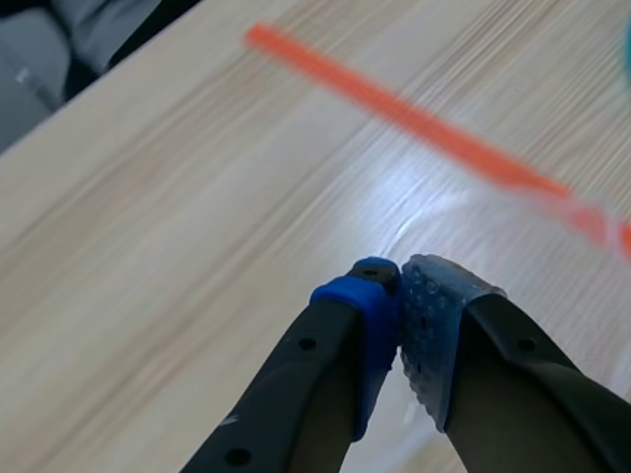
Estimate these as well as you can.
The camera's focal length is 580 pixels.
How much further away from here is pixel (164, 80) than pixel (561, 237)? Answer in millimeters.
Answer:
137 mm
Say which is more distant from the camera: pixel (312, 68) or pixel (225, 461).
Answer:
Pixel (312, 68)
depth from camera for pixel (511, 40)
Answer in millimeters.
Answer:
382 mm
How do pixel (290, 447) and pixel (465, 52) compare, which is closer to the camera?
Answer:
Pixel (290, 447)
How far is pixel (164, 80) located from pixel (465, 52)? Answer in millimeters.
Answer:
216 mm
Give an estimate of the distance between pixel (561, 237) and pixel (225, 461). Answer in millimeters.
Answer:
275 mm
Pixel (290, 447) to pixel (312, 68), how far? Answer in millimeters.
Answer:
372 mm
